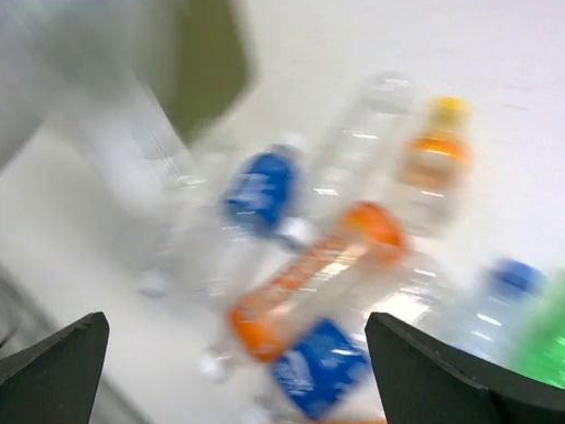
Is the orange bottle at pixel (269, 317) at a distance of less than 55 centimetres from the tips of the gripper fingers? Reply YES or NO.

YES

On which side, left or right, of the fingers is the green bottle at pixel (552, 356)? Reply in plain English.

Right.

How far does the hand have to reach forward to get level with the green bottle at pixel (552, 356)? Give it in centimeters. Reply in plain English.

The green bottle at pixel (552, 356): 7.4 centimetres.

